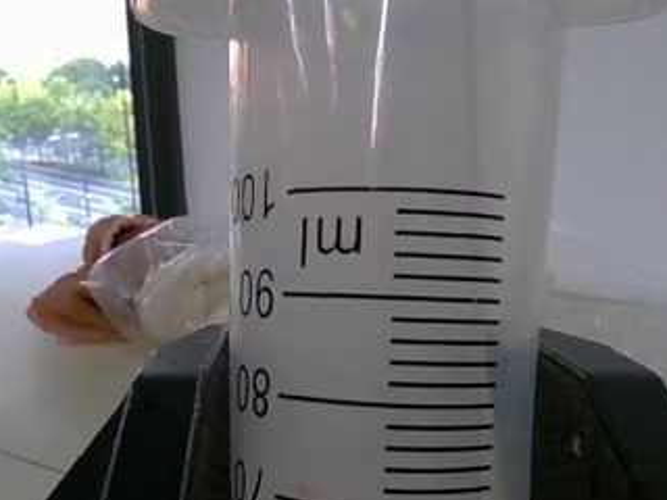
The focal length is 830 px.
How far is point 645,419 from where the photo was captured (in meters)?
0.074

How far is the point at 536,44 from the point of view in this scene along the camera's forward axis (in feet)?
0.278

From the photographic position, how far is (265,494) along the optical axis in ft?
0.268

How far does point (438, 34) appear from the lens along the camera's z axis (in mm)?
81

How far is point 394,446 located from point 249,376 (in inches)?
0.65

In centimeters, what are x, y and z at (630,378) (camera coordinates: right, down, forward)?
(2.8, 1.2, 8.0)

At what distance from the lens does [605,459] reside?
72 mm

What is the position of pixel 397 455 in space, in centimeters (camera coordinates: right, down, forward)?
(0.6, 2.0, 7.9)

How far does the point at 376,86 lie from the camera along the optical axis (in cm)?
8.0

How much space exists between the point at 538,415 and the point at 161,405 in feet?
0.127

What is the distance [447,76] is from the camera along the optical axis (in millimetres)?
81

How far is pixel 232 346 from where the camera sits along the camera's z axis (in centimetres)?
8.7

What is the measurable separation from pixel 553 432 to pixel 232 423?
0.106 feet

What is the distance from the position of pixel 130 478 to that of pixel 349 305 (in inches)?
1.04

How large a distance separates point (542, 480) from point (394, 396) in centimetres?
1.9

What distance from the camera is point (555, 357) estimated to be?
0.085 meters

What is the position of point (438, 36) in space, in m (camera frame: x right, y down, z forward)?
(0.010, -0.020, 0.081)

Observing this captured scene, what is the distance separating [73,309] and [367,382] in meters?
0.498
